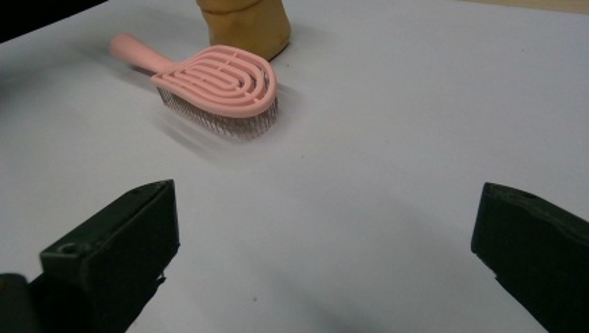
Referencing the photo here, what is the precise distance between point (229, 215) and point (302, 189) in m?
0.05

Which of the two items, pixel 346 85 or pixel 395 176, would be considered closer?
pixel 395 176

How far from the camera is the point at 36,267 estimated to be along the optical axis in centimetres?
18.6

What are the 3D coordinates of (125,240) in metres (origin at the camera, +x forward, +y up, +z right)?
(0.065, -0.016, -0.036)

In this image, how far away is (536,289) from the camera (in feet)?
0.23

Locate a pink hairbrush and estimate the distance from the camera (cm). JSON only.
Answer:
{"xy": [213, 79], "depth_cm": 24.0}

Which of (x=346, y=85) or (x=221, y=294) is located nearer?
(x=221, y=294)

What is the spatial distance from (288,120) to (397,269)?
0.14m

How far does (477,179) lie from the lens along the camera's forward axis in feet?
0.59

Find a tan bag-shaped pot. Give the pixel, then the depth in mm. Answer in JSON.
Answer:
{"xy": [242, 21], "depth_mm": 268}

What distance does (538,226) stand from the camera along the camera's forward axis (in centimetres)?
6.9

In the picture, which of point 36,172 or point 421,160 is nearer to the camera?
point 421,160

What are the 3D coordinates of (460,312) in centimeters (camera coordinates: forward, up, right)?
(13.6, -6.7, 7.6)

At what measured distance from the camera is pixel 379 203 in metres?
0.18

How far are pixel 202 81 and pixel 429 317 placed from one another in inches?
8.57

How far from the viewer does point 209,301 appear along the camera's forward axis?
0.16 meters

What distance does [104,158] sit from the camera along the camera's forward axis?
0.807ft

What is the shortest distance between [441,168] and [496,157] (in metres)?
0.04

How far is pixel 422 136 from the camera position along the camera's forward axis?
0.21 metres
